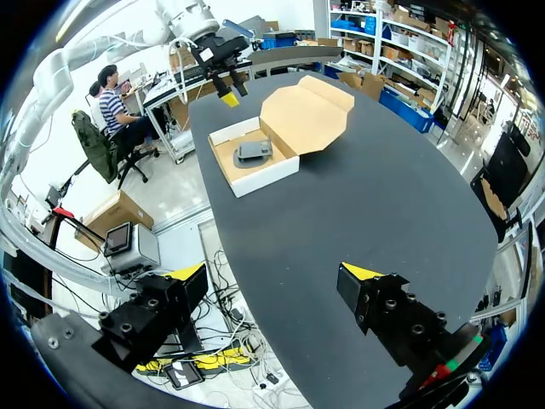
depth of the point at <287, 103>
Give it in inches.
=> Around 15.5 inches.
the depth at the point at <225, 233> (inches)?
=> Looks like 12.0 inches.
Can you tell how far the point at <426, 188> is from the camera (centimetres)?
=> 31.8 centimetres, roughly.
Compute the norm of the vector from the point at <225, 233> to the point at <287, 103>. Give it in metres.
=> They're about 0.335 metres apart.
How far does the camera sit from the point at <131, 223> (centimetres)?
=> 83.9 centimetres from the camera.
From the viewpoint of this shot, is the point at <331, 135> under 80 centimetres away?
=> yes
